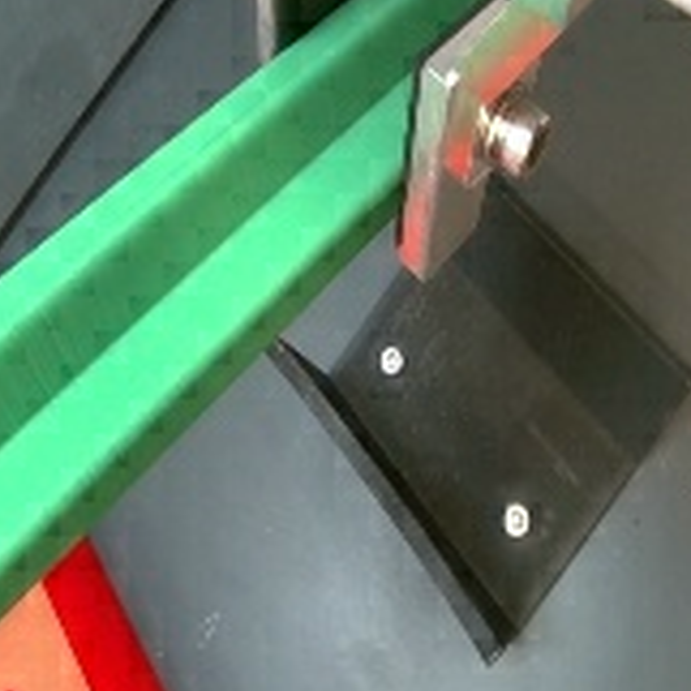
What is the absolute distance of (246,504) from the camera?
0.334 metres

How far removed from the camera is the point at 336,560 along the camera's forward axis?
315 mm

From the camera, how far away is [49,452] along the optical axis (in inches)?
4.33

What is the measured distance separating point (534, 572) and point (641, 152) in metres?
0.149

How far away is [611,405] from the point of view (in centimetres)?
27.7

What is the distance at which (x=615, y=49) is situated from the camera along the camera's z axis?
317 millimetres

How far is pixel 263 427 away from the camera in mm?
338

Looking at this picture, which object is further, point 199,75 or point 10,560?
point 199,75

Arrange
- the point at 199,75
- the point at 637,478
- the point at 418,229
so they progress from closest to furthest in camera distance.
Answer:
the point at 418,229
the point at 637,478
the point at 199,75

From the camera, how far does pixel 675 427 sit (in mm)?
281

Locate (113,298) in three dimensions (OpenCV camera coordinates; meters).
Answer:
(-0.041, -0.006, 0.118)

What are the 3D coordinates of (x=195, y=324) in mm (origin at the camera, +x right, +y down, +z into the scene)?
(-27, -3, 121)

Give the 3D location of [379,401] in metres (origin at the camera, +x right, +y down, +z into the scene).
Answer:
(0.016, 0.019, 0.314)

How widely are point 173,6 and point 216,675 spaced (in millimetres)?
291

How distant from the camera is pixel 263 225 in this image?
13.1 centimetres

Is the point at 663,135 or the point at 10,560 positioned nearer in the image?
the point at 10,560

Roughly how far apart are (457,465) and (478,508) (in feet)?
0.054

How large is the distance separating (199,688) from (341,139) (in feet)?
0.820

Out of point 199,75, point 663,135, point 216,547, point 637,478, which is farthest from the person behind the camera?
point 199,75

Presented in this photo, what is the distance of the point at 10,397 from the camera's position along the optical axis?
0.361ft

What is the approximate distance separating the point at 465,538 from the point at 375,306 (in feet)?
0.295

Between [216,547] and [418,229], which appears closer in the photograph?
[418,229]

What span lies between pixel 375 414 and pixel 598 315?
0.338 ft
